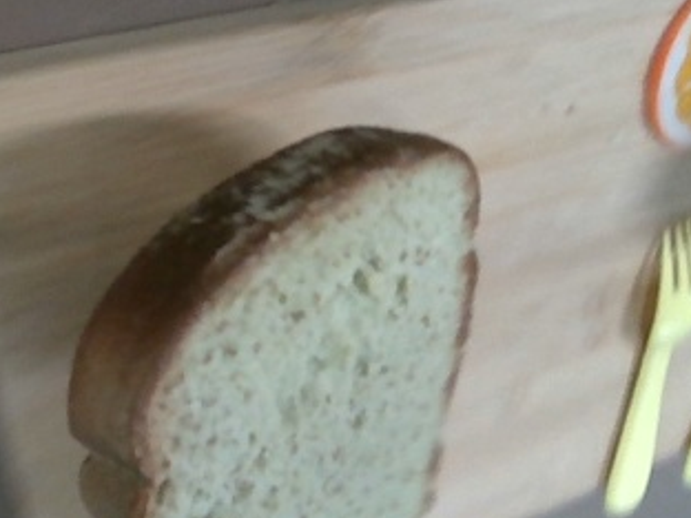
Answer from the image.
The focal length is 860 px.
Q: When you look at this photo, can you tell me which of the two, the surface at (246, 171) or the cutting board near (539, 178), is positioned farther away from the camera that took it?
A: The cutting board near (539, 178) sits farther back.
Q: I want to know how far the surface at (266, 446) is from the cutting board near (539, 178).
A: My estimate is 0.148 m.
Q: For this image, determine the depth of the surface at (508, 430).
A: 0.338 m, roughly.
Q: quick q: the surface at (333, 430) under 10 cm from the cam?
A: nope
